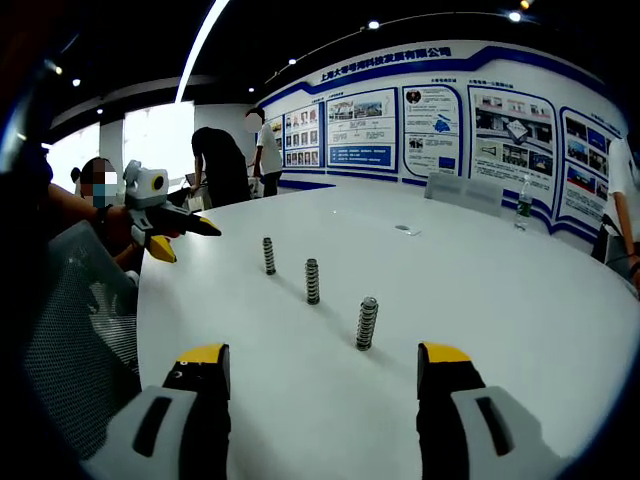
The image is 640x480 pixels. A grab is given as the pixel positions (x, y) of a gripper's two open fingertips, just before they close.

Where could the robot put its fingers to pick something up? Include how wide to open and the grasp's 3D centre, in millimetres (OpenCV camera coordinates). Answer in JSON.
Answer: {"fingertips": [[350, 320], [382, 333]], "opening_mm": 33, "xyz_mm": [39, 73, 184]}

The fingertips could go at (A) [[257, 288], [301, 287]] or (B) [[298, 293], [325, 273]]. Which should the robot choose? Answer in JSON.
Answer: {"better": "B", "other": "misses"}

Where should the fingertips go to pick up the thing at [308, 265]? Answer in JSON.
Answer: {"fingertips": [[297, 283], [327, 282]]}

